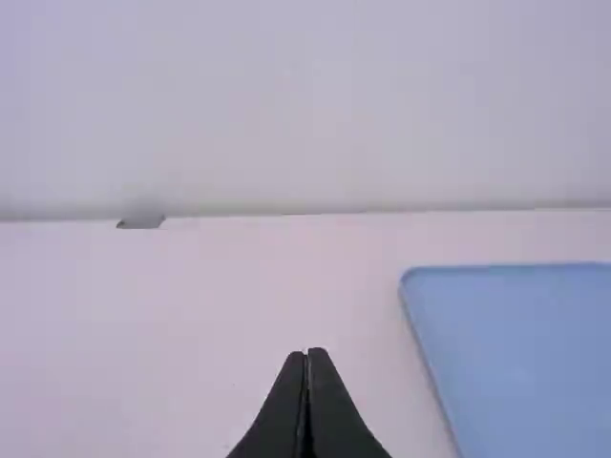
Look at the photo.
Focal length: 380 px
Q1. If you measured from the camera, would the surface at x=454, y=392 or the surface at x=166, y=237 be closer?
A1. The surface at x=454, y=392.

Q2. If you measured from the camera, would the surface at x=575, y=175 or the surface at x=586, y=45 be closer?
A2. The surface at x=586, y=45.

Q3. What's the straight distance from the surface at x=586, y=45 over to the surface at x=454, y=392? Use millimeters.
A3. 496 millimetres.

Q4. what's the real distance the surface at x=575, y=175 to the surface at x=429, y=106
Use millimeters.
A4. 269 millimetres.

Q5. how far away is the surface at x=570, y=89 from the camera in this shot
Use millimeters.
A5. 521 millimetres.

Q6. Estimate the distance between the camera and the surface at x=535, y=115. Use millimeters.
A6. 538 millimetres.

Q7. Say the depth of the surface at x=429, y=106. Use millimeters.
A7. 530 millimetres.

